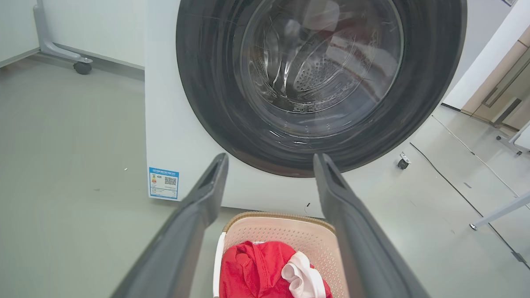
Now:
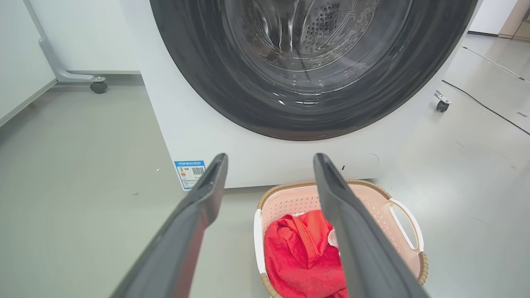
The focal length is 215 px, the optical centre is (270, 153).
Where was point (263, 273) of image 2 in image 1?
[216, 296]
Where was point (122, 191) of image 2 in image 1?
[81, 183]
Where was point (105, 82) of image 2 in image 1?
[91, 64]
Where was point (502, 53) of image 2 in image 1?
[461, 126]
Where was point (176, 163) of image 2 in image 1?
[150, 168]
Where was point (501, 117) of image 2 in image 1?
[451, 184]
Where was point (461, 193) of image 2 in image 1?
[407, 247]
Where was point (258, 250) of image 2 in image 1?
[214, 273]
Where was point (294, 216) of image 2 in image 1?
[254, 244]
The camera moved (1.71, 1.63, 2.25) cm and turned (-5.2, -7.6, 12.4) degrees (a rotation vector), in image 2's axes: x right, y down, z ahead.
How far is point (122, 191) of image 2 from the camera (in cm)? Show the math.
In image 1: (81, 183)
Lens distortion: too large to triangulate
Depth by eye ≈ 59.4 cm
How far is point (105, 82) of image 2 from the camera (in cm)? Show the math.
In image 1: (91, 64)
Lens distortion: too large to triangulate
Depth by eye ≈ 103.3 cm
